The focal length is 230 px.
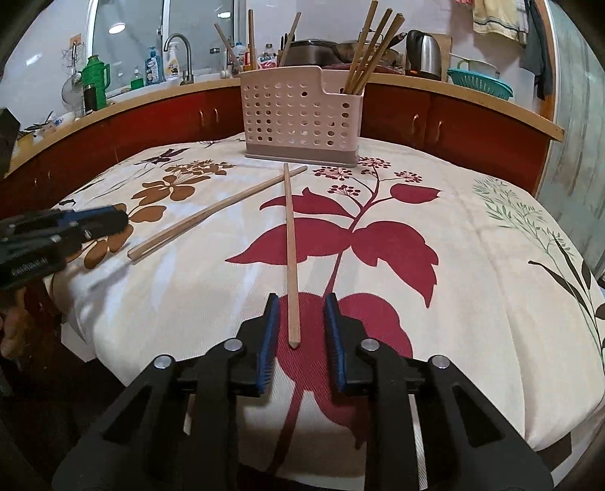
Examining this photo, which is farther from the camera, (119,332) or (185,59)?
(185,59)

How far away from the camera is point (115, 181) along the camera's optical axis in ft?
1.11

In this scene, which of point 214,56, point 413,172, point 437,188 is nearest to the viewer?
point 437,188

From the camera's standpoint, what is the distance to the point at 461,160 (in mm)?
531

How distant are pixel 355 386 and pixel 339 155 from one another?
30.5 cm

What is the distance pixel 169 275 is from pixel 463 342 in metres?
0.20

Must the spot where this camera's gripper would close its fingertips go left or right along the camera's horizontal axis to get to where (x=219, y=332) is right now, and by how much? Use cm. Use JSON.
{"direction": "left", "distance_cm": 4.7}

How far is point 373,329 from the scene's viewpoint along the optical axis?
0.12 meters

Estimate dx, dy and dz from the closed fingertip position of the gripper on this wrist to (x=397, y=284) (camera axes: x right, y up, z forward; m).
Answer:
(0.061, 0.010, 0.014)

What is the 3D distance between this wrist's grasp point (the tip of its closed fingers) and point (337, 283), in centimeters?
2.9

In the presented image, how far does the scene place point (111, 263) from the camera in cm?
15.7

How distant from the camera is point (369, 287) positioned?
0.14 m

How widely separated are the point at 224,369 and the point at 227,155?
15.49 inches

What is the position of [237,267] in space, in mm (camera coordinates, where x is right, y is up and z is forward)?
(-45, -17, 158)

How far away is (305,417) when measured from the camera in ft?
0.26

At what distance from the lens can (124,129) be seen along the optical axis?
23.13 inches

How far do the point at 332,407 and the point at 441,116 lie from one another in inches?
28.70

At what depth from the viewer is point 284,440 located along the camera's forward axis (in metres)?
0.07

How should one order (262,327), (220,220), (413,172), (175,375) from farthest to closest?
(413,172) > (220,220) > (262,327) > (175,375)

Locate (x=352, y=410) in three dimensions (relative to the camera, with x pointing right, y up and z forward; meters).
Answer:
(0.022, -0.074, 0.082)

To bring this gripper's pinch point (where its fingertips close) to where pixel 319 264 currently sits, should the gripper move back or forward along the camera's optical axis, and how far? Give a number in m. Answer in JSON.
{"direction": "forward", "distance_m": 0.031}

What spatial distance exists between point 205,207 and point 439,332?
23.3 centimetres

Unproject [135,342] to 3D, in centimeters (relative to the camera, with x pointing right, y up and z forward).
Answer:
(-10.0, -5.9, 10.3)

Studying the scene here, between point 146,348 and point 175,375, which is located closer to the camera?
point 175,375

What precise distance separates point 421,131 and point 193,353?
748 millimetres

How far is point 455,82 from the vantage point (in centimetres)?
62.4

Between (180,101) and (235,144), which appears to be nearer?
(235,144)
